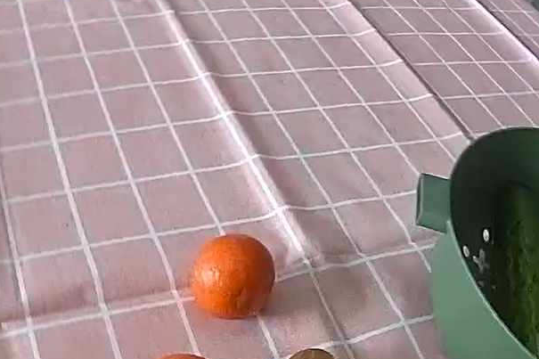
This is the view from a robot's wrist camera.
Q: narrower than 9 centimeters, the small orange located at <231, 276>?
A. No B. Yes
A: B
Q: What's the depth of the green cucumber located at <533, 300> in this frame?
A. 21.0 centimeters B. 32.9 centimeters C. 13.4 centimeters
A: B
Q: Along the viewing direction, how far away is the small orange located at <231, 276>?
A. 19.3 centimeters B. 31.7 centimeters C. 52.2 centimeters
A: B
